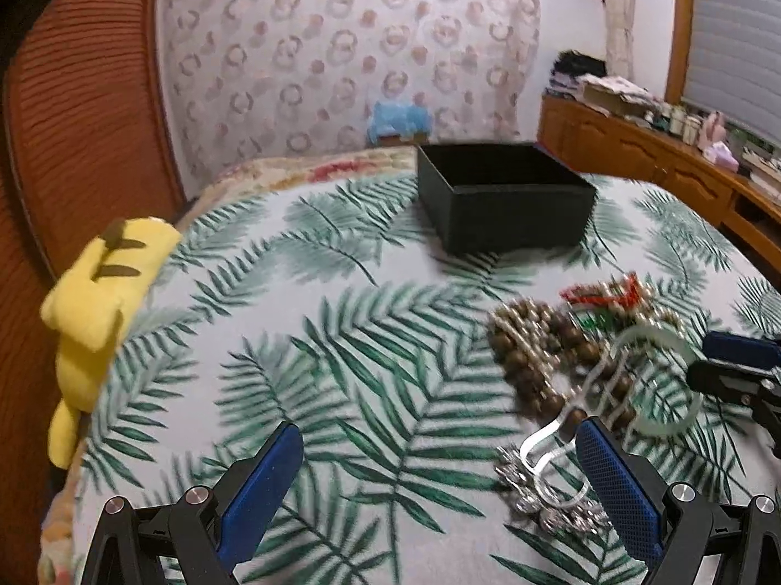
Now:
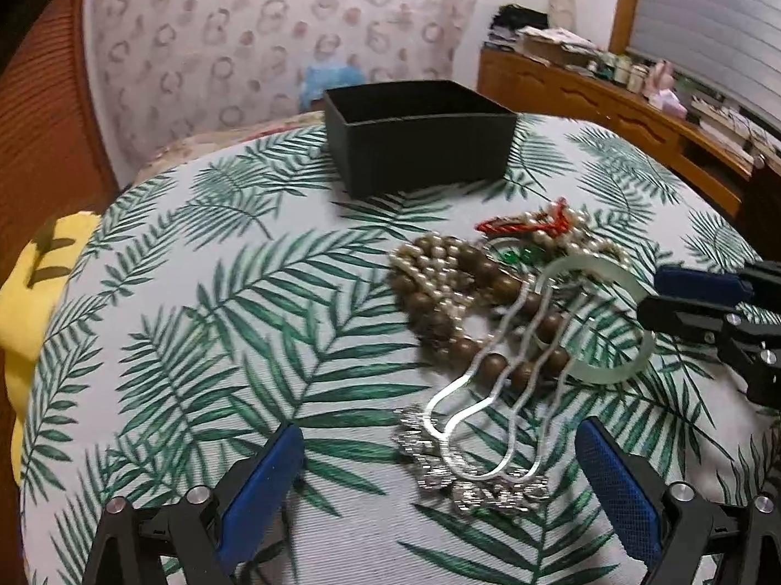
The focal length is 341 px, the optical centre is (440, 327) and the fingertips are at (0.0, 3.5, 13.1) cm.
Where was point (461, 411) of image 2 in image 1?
[548, 453]
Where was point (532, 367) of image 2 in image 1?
[606, 420]
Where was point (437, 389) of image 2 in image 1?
[529, 433]
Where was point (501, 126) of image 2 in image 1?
[582, 201]
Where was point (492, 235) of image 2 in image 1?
[575, 303]
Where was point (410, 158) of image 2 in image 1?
[504, 225]
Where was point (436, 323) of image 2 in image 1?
[531, 378]
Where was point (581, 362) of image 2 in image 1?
[642, 417]
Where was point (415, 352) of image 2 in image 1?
[511, 402]
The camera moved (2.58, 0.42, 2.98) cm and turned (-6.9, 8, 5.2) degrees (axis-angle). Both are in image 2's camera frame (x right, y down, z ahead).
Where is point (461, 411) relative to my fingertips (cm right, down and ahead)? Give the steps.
In image 1: (548, 453)
Lens distortion: too large to triangulate
Depth by eye ~ 13.3 cm
Right of the camera = (x - centre x) * depth / focal length = (461 - 440) * 13.3 / 341 = 0.8 cm
Down from the camera = (y - centre y) * depth / focal length = (411 - 327) * 13.3 / 341 = 3.3 cm
Offset = (right, down, depth) - fingertips = (0.8, 3.3, 13.3) - (0.0, 3.5, 13.1) = (0.8, -0.2, 0.2) cm
If I closed now, would that point be between the fingertips? yes
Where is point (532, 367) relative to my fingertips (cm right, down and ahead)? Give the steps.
In image 1: (606, 420)
Lens distortion: too large to triangulate
Depth by eye ~ 13.6 cm
Right of the camera ~ 3.8 cm
Down from the camera ~ 1.7 cm
Offset = (right, down, depth) - fingertips = (3.8, 1.7, 13.6) - (0.0, 3.5, 13.1) = (3.8, -1.8, 0.5) cm
If I closed now, would that point be between the fingertips? maybe
